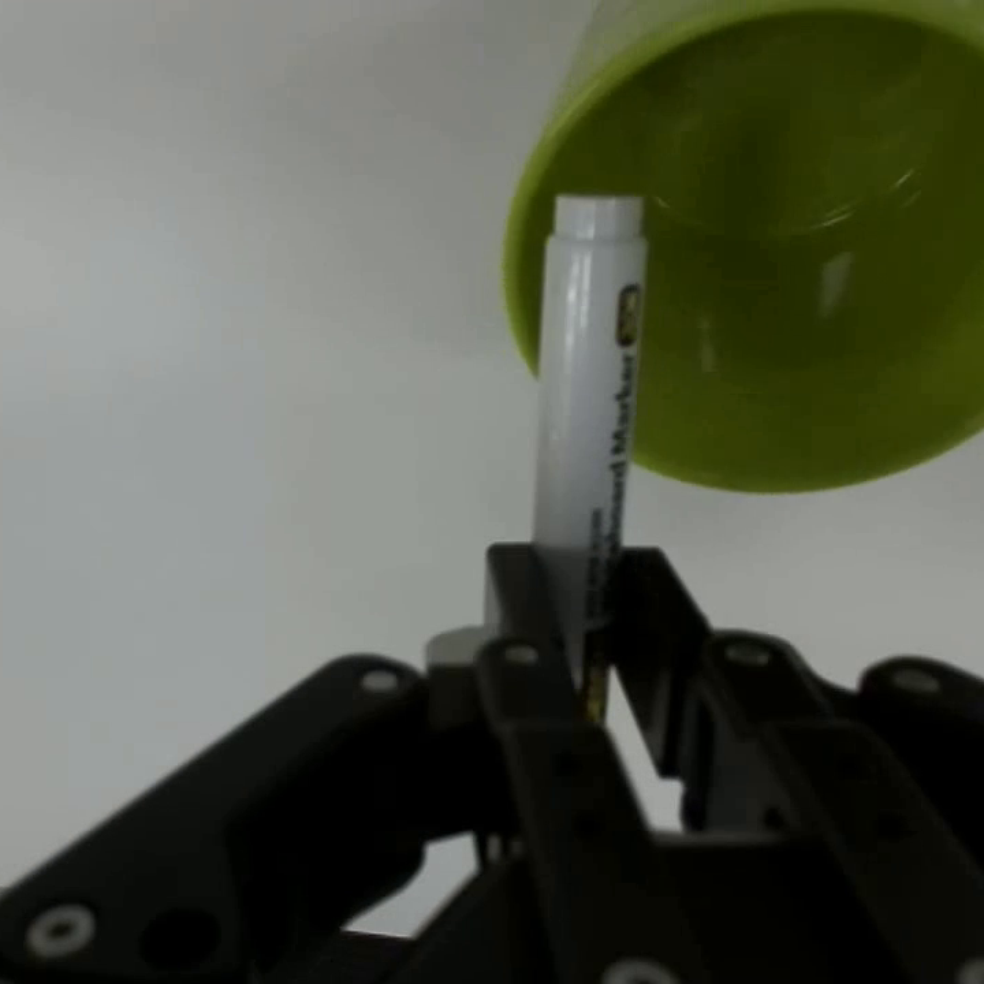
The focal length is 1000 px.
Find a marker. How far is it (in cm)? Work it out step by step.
Pixel: (593, 275)
Edge pixels: (539, 452), (629, 459)
Size in the image = √((629 - 539)² + (459 - 452)²) = 90 px
True size ≈ 1.4 cm
Depth = focal length · true size / size in the image = 1000 · 1.4 / 90 = 15.6 cm
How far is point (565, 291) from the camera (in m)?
0.150
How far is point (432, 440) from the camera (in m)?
0.325
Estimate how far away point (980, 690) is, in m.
0.119
